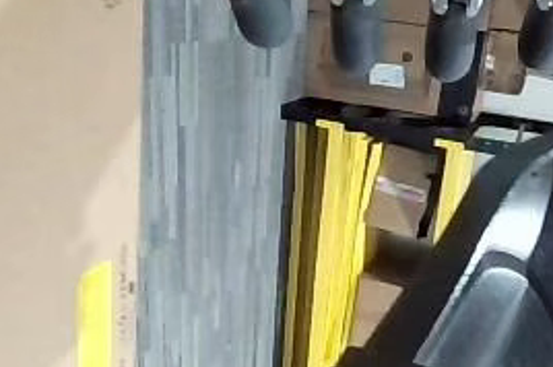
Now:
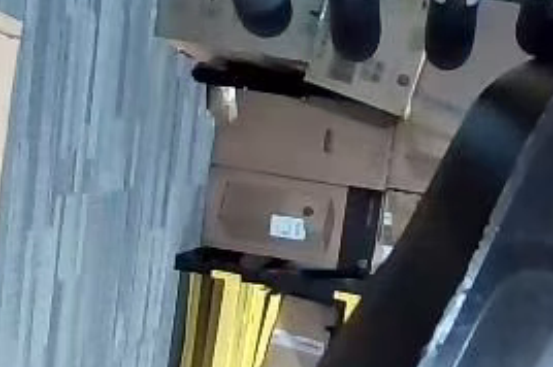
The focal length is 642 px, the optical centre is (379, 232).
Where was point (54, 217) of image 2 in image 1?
[171, 65]
